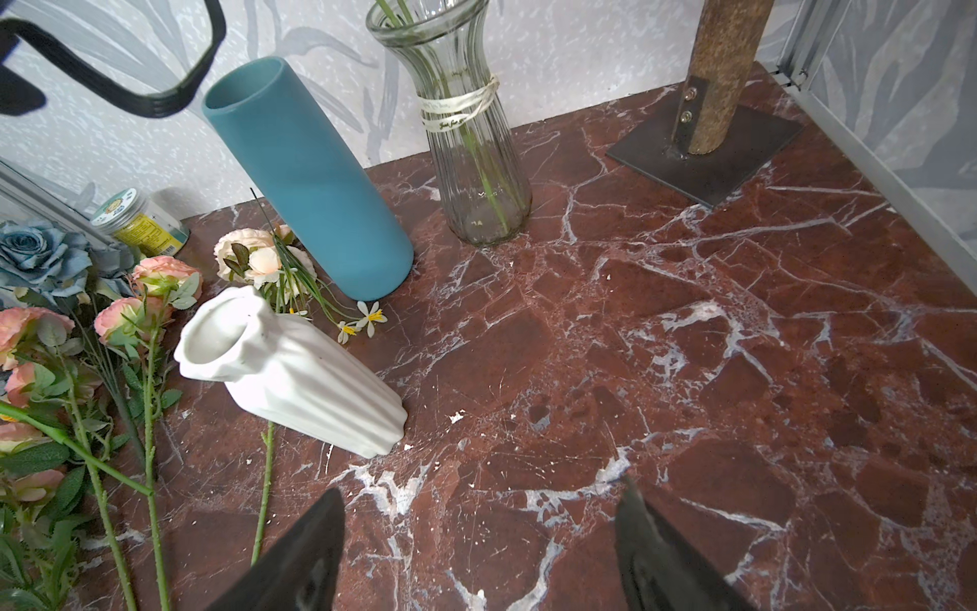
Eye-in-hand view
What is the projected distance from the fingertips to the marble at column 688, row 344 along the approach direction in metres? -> 0.189 m.
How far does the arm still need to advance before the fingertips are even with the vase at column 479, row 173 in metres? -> 0.292 m.
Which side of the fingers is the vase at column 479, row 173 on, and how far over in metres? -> Left: 0.001 m.
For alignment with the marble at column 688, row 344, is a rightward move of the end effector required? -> Yep.
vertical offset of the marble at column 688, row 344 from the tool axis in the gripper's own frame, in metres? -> Down: 0.070 m.
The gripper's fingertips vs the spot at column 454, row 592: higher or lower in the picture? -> Higher.
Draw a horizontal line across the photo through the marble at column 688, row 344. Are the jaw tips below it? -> Yep.
